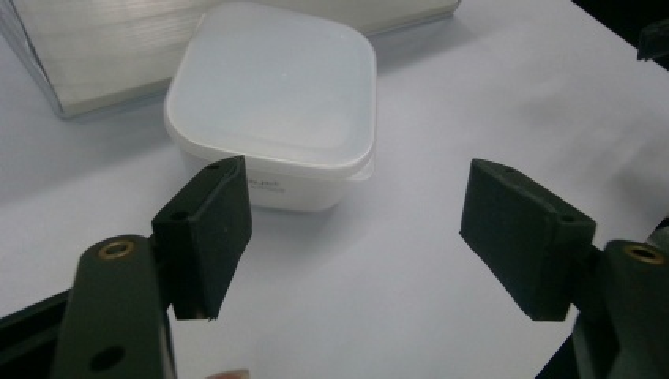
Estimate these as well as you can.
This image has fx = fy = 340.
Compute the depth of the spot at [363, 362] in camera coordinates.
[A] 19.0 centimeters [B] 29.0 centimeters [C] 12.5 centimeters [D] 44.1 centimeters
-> A
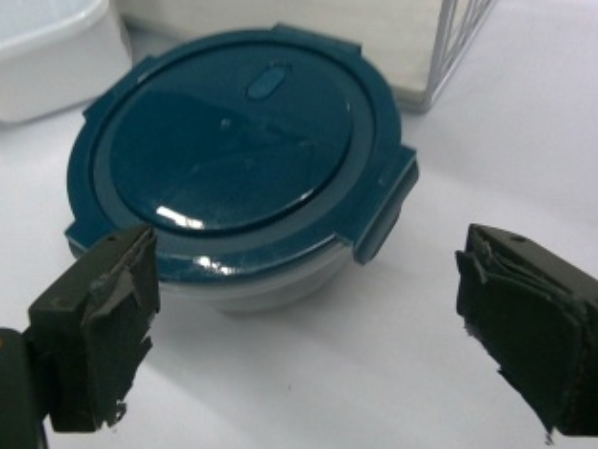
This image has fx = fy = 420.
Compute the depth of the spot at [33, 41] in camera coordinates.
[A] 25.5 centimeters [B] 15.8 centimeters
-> A
